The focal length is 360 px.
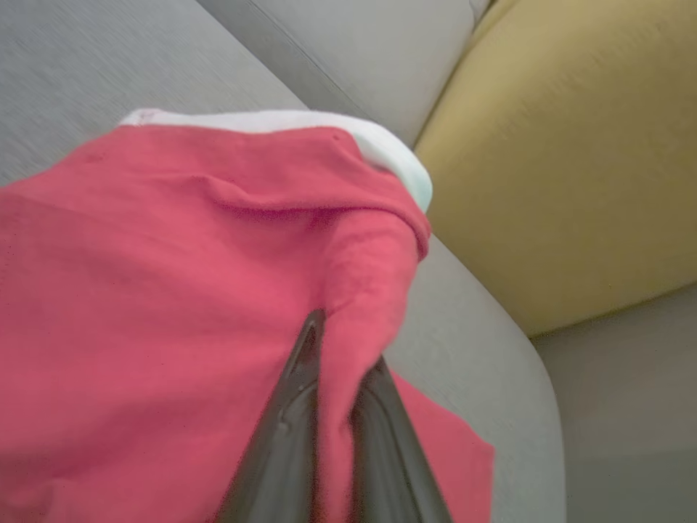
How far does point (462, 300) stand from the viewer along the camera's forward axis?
0.376 m

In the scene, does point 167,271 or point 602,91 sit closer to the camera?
point 167,271

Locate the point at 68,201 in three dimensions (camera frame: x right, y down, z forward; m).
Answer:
(-0.096, -0.021, 0.118)

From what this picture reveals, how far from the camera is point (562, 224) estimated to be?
0.408m

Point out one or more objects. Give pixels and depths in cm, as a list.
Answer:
- cloth (155, 290): 11.1 cm

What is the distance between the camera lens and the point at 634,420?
1.219ft

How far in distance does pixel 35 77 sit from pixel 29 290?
0.475ft

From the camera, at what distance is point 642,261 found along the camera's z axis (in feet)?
1.326

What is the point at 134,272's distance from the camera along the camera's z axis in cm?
11.0

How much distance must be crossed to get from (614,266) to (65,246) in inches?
19.66

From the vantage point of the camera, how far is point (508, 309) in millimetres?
501

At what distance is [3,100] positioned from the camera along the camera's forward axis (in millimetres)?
164

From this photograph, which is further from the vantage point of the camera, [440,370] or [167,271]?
[440,370]

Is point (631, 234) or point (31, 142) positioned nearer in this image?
point (31, 142)

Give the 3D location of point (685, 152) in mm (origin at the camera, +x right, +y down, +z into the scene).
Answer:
(306, -99, 335)

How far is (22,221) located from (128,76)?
0.152 metres

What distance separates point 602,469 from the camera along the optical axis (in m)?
0.369

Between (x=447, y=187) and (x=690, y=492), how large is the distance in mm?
405
